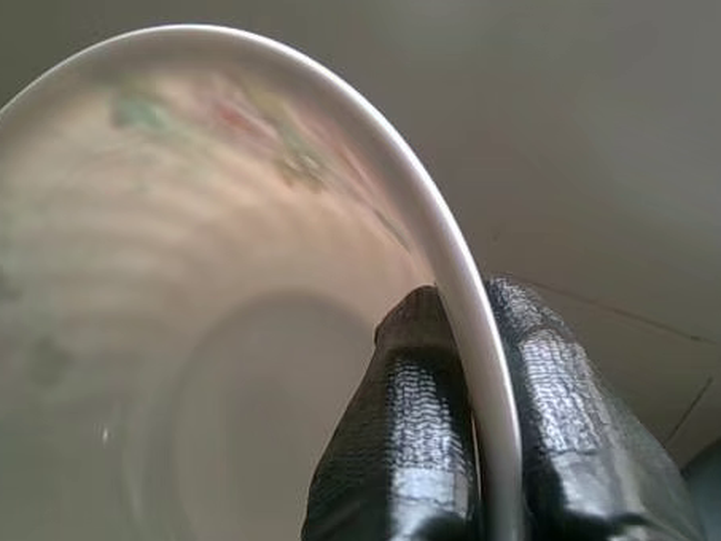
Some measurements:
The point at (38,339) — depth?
5.8 in

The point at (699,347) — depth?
17.1 in

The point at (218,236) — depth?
5.7 in

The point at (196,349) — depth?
6.2 in

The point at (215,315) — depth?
6.1 in

